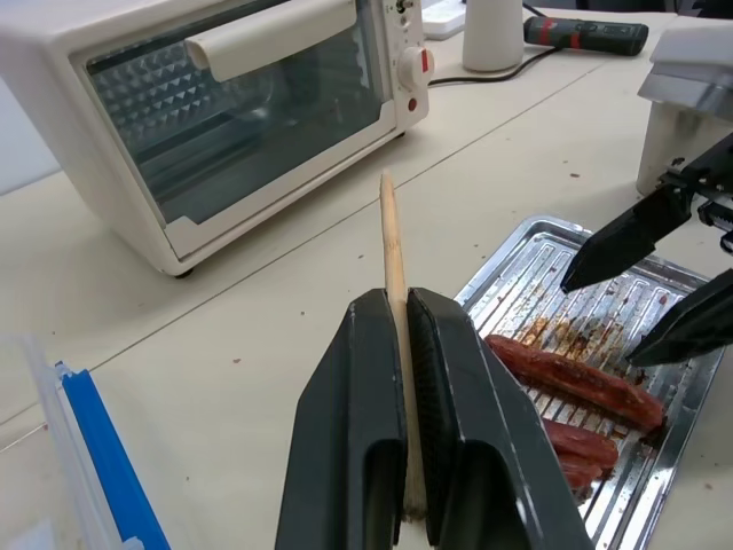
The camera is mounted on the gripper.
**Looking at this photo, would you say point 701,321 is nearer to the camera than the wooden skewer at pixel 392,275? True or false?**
false

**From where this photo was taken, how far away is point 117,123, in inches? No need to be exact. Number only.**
11

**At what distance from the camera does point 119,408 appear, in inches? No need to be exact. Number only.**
11

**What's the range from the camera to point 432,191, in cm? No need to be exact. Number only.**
42

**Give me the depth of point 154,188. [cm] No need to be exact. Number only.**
32

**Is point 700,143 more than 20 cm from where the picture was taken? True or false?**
true

